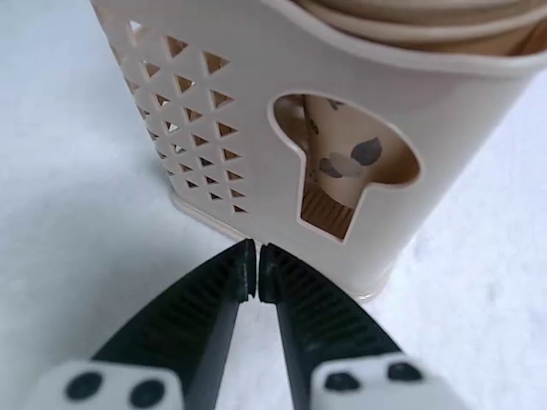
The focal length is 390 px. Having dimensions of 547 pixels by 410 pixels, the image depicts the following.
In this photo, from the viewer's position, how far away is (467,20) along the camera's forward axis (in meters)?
0.08

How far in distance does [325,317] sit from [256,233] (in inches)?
4.66

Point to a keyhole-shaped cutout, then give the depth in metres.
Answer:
(342,163), 0.135 metres

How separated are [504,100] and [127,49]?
0.12 metres

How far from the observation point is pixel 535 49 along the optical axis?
86 millimetres

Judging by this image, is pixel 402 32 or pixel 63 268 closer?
pixel 402 32

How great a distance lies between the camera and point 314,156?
147 millimetres

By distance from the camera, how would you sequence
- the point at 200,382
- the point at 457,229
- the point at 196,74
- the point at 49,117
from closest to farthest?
the point at 200,382, the point at 196,74, the point at 457,229, the point at 49,117

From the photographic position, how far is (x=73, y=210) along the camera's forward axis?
242 mm

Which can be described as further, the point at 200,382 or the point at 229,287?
the point at 229,287

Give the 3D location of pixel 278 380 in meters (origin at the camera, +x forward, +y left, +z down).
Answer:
(0.191, -0.004, 0.089)

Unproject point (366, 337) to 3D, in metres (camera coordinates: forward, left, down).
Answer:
(0.089, -0.022, 0.032)

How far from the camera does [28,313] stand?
209mm

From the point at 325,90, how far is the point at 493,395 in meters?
0.17

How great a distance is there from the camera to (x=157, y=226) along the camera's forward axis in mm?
236

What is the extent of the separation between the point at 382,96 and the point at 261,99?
4.1 cm

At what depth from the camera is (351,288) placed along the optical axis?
0.670 feet

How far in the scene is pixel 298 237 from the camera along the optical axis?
188 mm
